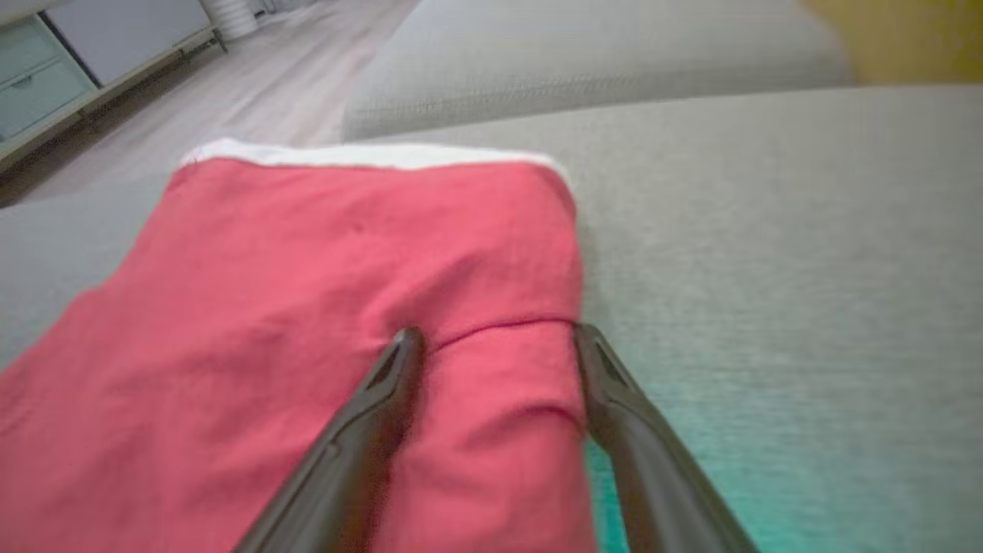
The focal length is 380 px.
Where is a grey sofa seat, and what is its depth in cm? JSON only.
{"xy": [503, 58], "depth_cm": 38.9}
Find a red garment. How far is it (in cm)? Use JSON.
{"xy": [172, 396], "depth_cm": 8.8}
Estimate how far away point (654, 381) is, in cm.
10.4
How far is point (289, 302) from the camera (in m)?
0.10
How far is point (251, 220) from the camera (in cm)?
12.4
